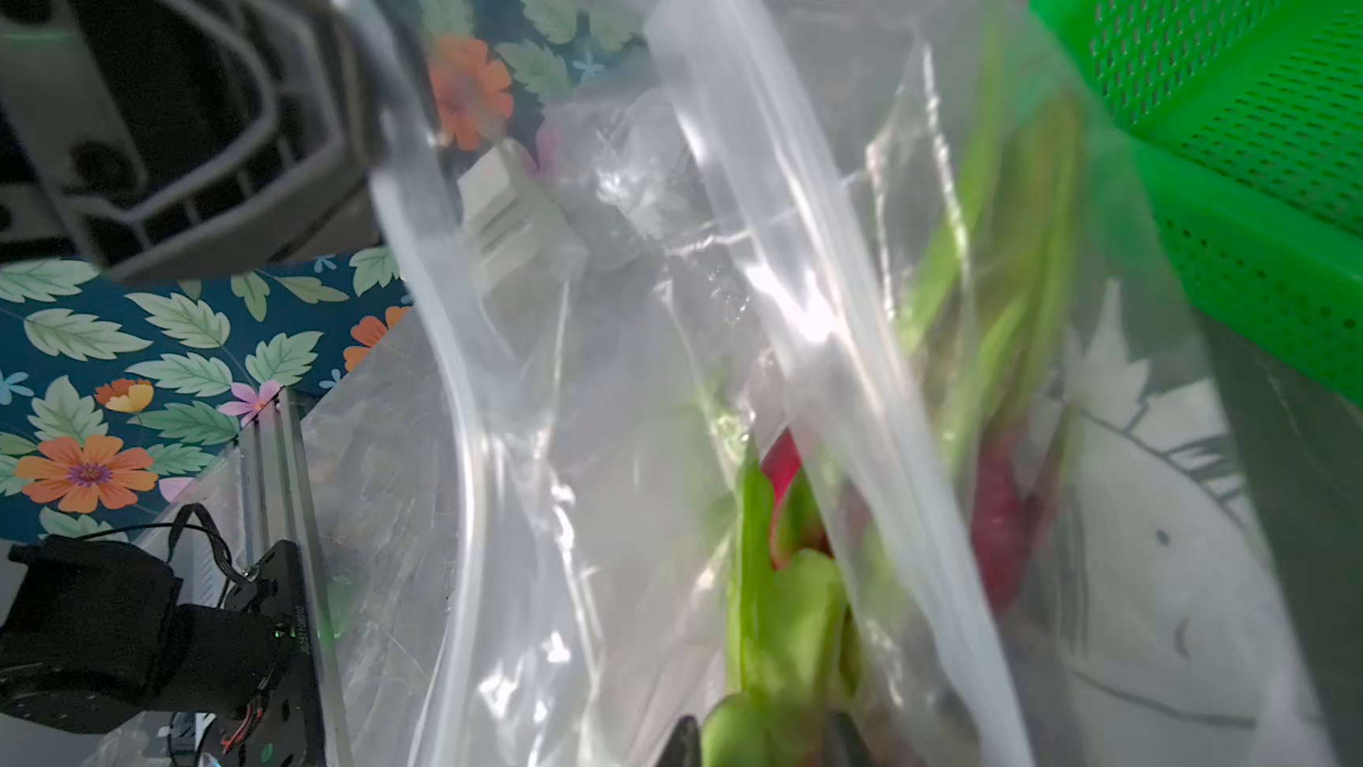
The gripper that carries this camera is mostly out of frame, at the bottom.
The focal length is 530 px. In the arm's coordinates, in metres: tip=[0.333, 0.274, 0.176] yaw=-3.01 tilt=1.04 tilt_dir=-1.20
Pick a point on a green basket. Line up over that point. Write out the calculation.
Green basket: pixel (1298, 91)
Where the gripper would land: (749, 744)
Gap right in the image ≈ 0.241 m
Gap up in the image ≈ 0.277 m
Image right, in the arm's axes = (cos(yaw), sin(yaw)) = (cos(-3.01), sin(-3.01)) = (-0.991, -0.131)
Image up, in the arm's axes = (-sin(yaw), cos(yaw)) = (0.131, -0.991)
Move = gap right * image right + gap up * image up = 0.241 * (-0.991, -0.131) + 0.277 * (0.131, -0.991) = (-0.203, -0.306) m
Goal = tip + move = (0.333, 0.274) + (-0.203, -0.306) = (0.130, -0.032) m
Distance to move = sqrt((-0.203)^2 + (-0.306)^2) = 0.367 m
Lined up before moving (within 0.02 m)? 0.367 >= 0.02, so no
